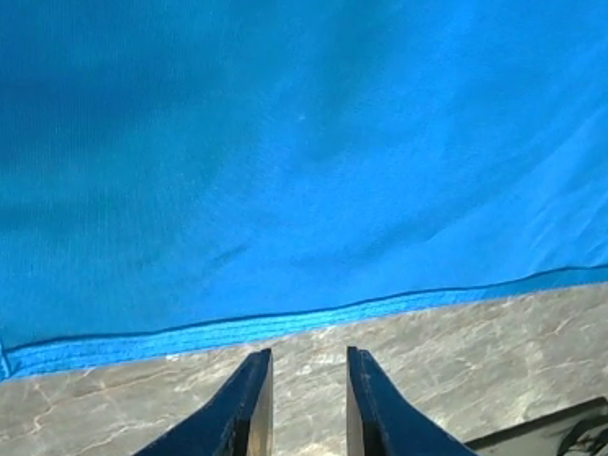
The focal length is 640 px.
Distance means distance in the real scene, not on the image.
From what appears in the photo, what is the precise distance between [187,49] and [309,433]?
22.0 cm

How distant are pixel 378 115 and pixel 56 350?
11.9cm

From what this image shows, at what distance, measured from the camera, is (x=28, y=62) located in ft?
0.437

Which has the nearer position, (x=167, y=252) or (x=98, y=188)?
(x=98, y=188)

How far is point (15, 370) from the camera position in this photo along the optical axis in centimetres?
19.0

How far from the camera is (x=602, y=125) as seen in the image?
228 millimetres

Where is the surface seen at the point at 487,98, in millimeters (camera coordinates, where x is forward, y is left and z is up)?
(195, -55, 38)

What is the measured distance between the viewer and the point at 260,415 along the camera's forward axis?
0.394ft

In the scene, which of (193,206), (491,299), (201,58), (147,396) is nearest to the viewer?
(201,58)

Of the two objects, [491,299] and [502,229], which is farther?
[491,299]

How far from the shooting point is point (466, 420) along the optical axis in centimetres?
38.7

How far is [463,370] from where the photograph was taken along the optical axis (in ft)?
1.086

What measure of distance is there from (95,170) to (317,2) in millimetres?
66

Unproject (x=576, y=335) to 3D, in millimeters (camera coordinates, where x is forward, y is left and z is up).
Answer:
(360, -156, -62)

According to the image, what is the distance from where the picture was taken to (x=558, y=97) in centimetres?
20.7

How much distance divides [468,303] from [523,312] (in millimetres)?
48

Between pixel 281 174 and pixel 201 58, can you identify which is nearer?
pixel 201 58

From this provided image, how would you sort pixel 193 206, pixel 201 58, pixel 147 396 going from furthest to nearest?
pixel 147 396, pixel 193 206, pixel 201 58

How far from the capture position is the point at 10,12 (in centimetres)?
12.5

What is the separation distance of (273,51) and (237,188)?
1.63 inches

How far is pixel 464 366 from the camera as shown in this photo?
1.078 feet

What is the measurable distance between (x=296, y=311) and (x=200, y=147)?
0.087m

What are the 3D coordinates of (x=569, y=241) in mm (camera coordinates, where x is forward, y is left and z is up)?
(277, -116, -6)
